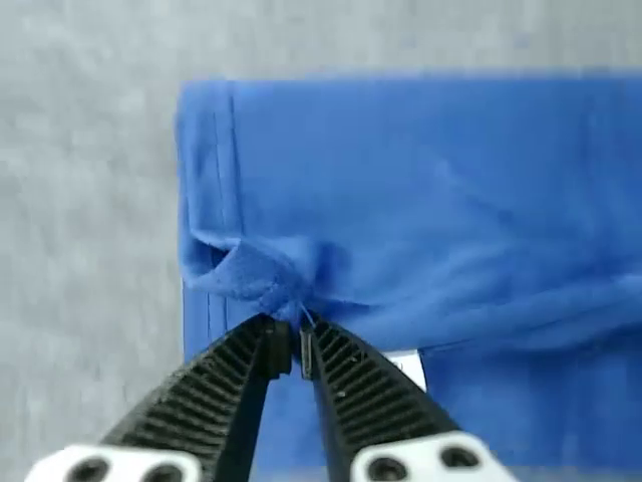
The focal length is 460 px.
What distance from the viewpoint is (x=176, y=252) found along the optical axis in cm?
19.0

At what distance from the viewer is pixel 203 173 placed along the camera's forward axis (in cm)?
17.5

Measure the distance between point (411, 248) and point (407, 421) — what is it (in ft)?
0.318

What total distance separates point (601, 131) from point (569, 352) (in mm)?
86

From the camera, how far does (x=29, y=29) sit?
19.0 cm

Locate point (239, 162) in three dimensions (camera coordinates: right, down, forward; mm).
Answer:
(-28, -29, 177)

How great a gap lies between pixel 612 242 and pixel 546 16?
0.094 meters

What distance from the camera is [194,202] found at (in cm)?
17.4

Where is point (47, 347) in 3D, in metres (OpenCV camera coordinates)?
(-0.111, 0.046, 0.194)

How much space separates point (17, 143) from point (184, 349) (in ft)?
0.366

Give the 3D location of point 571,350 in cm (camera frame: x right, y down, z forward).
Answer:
(10.1, 4.3, 17.7)

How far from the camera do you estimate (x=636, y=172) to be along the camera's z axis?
0.174 metres

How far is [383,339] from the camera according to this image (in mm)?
168

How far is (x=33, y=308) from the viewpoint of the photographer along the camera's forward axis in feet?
0.637

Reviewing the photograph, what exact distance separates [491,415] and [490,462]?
0.118m

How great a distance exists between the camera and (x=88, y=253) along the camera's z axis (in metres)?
0.192

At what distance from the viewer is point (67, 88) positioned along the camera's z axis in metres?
0.191

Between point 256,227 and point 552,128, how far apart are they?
120 mm
